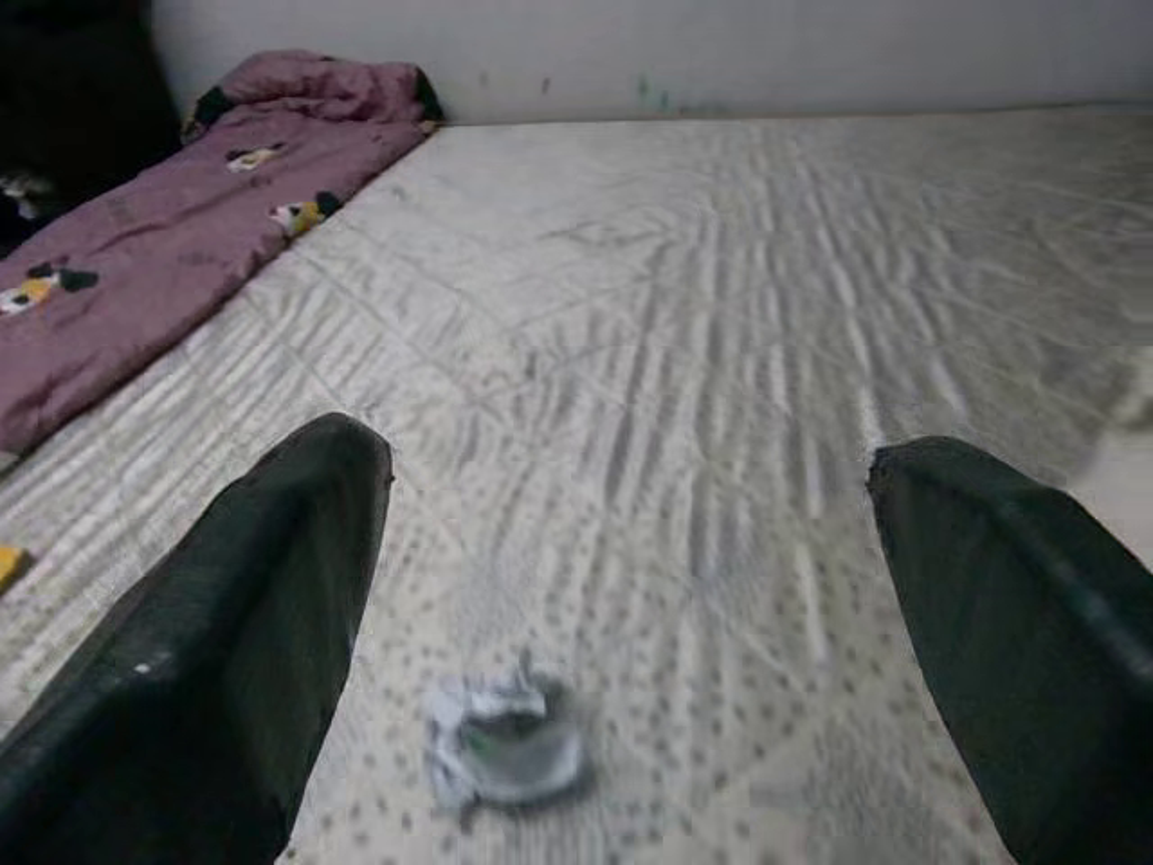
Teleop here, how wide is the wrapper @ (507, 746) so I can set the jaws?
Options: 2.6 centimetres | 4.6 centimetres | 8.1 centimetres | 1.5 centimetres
8.1 centimetres

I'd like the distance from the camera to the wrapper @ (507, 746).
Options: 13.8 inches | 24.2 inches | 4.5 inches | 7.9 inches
13.8 inches

